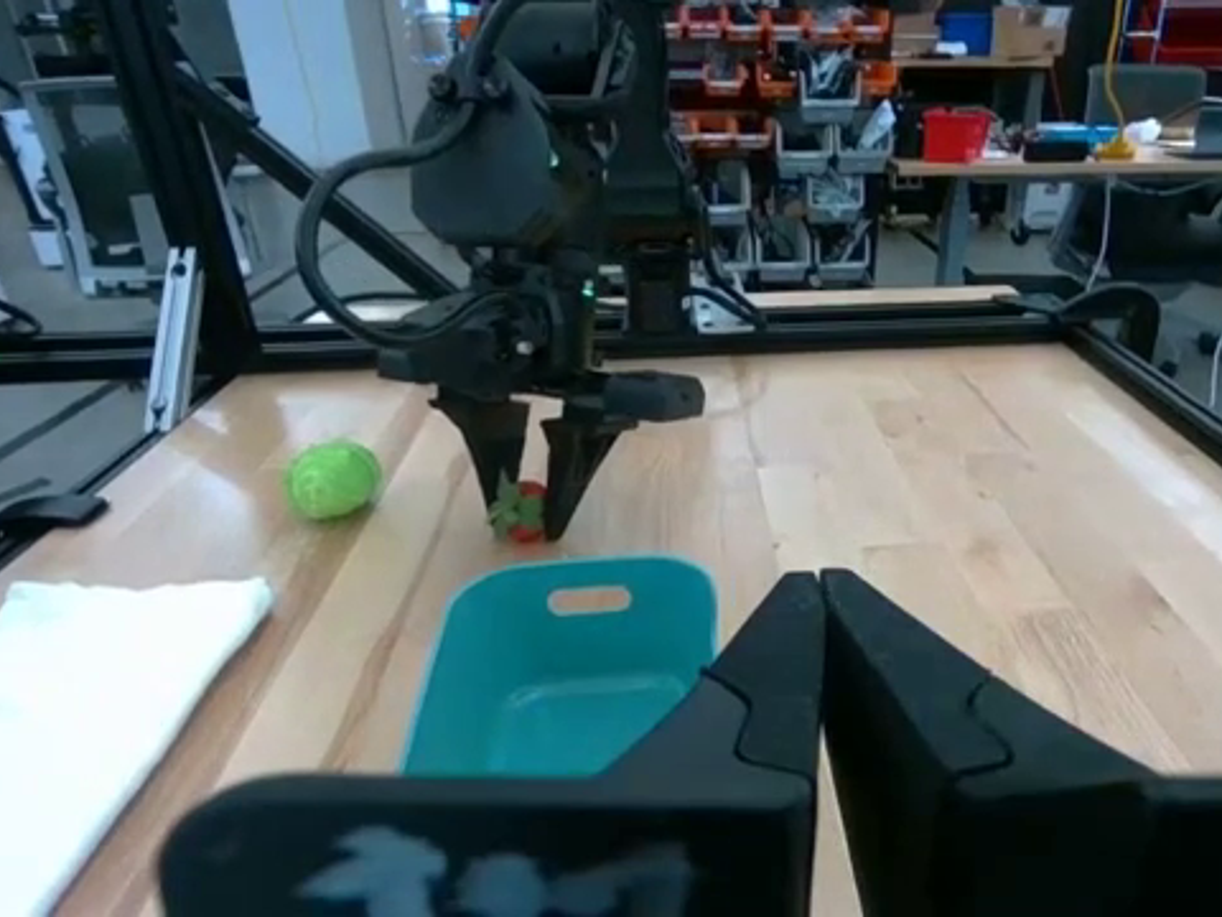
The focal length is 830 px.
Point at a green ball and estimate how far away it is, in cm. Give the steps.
Pixel: (332, 480)
Edge pixels: (324, 443), (342, 515)
Apparent size = √((342 - 324)² + (515 - 443)²) = 74 px
Physical size ≈ 4.4 cm
Depth = focal length · physical size / apparent size = 830 · 4.4 / 74 = 49.4 cm
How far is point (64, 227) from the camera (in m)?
2.66
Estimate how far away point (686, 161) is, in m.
0.67
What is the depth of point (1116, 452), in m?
0.56
